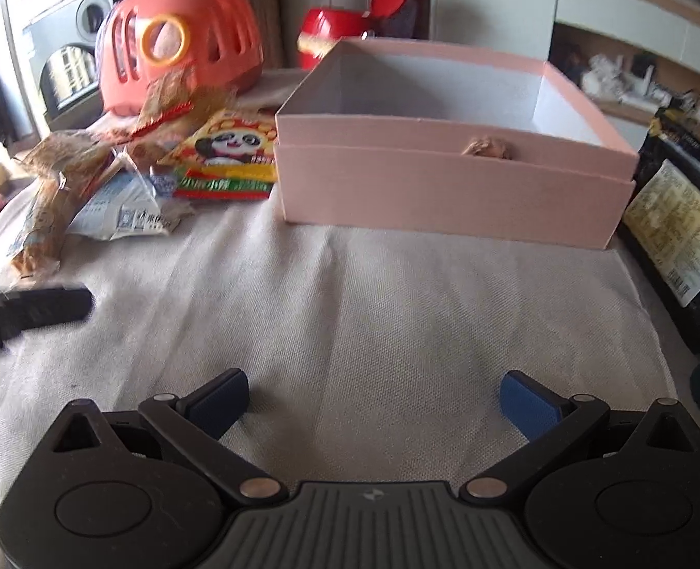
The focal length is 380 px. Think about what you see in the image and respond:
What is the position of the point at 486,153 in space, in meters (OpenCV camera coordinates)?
(0.065, -0.064, 0.171)

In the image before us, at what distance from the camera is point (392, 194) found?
195mm

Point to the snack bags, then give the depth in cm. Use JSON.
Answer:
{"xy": [126, 178], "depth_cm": 24.6}

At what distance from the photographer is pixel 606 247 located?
19.9 centimetres

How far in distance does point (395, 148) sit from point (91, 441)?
0.554 ft

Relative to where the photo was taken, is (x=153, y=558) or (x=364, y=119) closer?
(x=153, y=558)

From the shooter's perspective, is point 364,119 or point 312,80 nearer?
point 364,119

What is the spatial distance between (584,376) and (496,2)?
1.394m

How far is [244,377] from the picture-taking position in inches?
5.41

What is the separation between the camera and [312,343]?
164 millimetres

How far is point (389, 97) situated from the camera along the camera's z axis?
0.325 meters

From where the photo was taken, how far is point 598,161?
162 mm

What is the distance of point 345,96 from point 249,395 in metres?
0.282

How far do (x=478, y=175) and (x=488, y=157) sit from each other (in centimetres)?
1.1

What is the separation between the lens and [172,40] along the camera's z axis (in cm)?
29.8

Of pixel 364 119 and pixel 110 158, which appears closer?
pixel 364 119

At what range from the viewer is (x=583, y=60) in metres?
1.197

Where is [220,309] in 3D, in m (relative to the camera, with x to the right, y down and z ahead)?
(-0.062, 0.012, 0.178)
